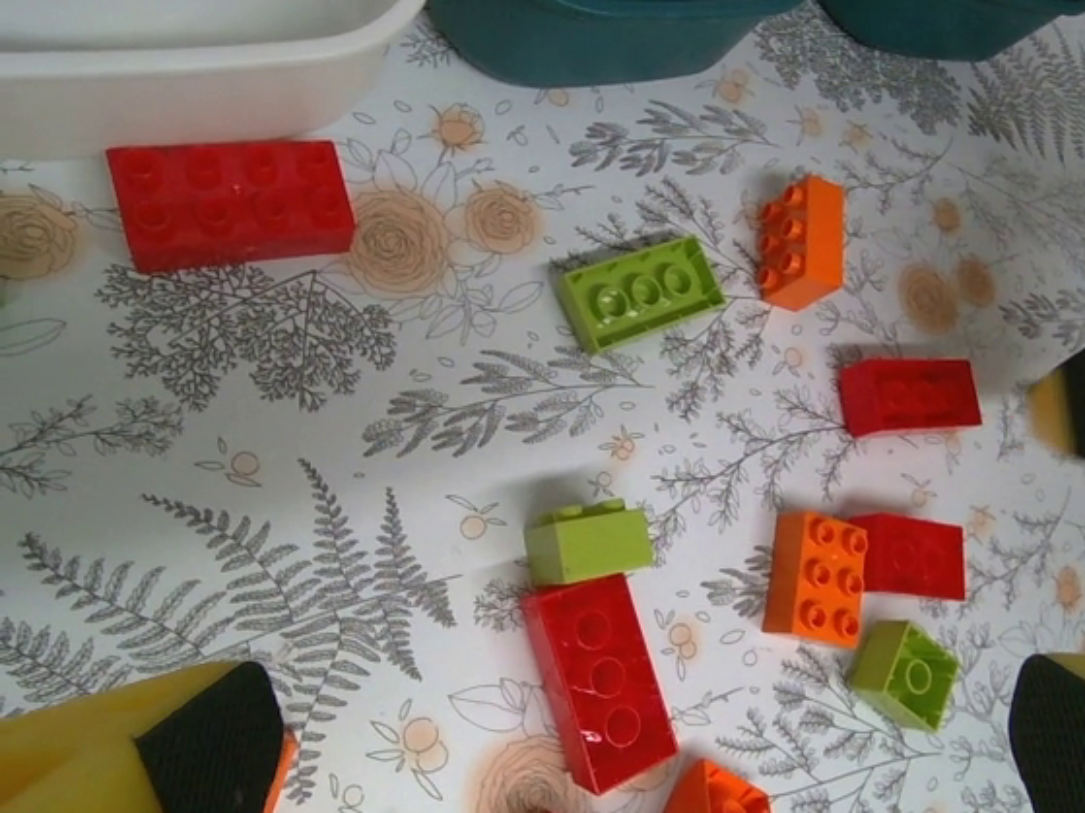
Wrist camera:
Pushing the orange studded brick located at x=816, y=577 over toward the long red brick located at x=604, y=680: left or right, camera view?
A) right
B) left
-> B
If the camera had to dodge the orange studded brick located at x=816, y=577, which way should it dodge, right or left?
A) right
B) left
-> B
